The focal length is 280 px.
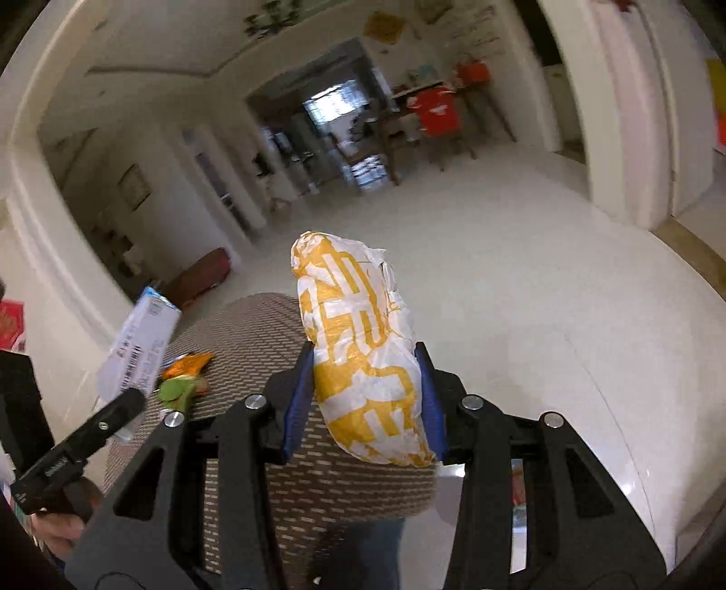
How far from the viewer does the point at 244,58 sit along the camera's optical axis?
3202mm

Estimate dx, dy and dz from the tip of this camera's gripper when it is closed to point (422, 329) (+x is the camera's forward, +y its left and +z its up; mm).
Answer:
(1165, -274, -181)

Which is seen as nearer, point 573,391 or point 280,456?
point 280,456

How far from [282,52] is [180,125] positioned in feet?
6.681

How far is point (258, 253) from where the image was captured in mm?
3376

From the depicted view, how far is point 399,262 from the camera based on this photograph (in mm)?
1812

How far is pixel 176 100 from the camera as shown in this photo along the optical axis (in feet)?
9.392

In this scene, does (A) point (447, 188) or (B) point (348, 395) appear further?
(A) point (447, 188)

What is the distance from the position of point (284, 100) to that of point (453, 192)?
156.69 inches

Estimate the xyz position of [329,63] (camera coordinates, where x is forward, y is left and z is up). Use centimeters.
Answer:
(389.5, 64.2, 397.8)

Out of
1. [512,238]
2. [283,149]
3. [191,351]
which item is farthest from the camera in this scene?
[283,149]

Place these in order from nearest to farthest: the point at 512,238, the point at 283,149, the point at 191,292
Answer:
1. the point at 512,238
2. the point at 191,292
3. the point at 283,149

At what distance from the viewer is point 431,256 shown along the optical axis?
5.578 ft

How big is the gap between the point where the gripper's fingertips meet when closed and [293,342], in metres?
0.238

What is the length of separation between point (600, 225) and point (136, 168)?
4743 mm

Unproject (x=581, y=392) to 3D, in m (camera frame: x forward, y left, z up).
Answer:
(0.692, -0.747, -0.376)

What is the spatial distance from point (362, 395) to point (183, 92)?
16.468 ft

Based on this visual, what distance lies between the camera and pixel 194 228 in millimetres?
3078

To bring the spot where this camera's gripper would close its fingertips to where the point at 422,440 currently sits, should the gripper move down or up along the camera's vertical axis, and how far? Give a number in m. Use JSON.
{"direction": "down", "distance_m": 0.032}

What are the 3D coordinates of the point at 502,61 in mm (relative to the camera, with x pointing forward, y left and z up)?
(1865, -1382, 2220)

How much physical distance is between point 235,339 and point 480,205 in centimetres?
195.6

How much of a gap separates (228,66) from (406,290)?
4799mm

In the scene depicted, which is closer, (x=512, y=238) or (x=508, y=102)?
(x=512, y=238)

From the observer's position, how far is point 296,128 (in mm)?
4582

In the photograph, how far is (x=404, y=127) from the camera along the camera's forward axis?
392.3cm

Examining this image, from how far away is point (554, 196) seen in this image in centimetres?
156.9

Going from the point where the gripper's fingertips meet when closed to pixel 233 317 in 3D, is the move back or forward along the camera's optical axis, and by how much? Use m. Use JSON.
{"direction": "forward", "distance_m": 0.359}
